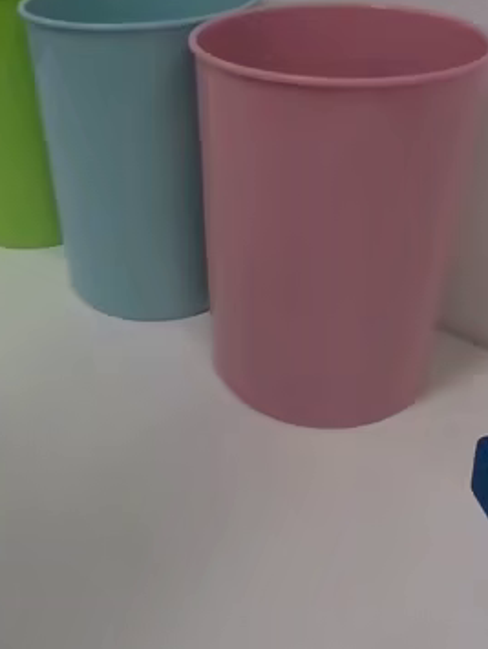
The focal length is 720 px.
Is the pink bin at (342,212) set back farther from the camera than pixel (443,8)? no
